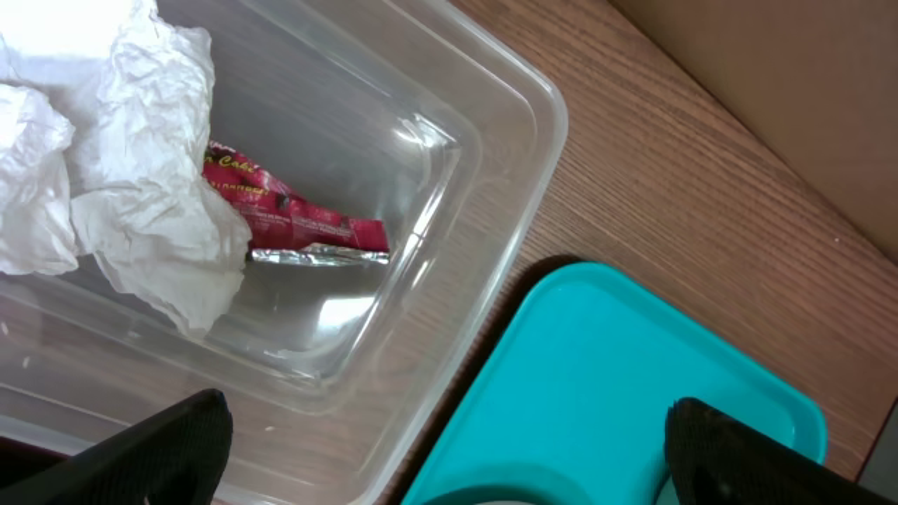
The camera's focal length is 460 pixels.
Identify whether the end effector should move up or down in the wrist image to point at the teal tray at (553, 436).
down
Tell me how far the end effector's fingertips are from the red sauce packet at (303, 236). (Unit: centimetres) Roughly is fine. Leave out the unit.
15
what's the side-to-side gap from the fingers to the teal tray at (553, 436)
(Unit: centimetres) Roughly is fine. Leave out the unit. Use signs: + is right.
7
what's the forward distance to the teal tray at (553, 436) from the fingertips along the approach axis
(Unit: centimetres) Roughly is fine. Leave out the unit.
15
